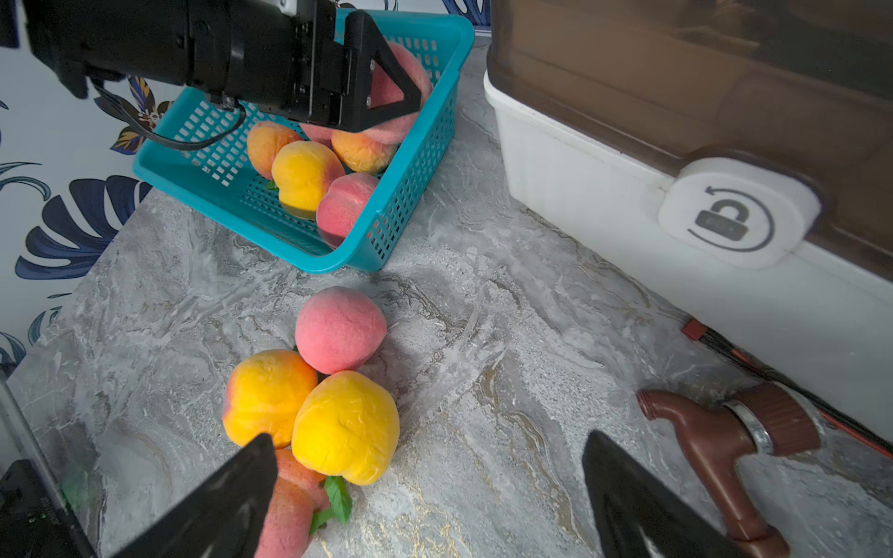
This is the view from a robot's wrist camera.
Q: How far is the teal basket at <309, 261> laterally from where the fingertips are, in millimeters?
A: left 97
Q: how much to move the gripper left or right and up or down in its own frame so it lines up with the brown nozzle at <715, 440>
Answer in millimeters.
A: right 182, down 92
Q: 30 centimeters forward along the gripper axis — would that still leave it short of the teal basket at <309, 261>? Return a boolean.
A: False
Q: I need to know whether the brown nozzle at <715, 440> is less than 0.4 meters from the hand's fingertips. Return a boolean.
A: True
